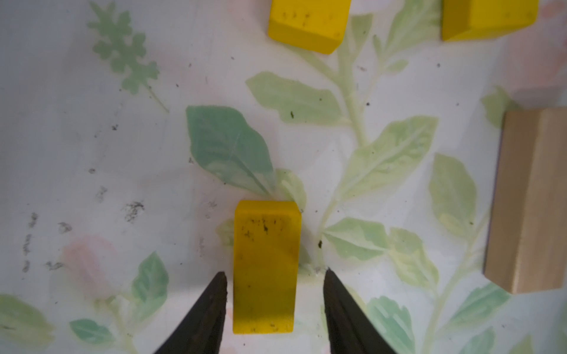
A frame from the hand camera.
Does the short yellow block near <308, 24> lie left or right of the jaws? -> right
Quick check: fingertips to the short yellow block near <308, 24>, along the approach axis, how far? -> 1.0 inches
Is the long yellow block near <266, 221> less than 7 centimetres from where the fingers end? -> yes
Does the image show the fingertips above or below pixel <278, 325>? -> above
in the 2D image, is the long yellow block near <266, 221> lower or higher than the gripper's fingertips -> higher
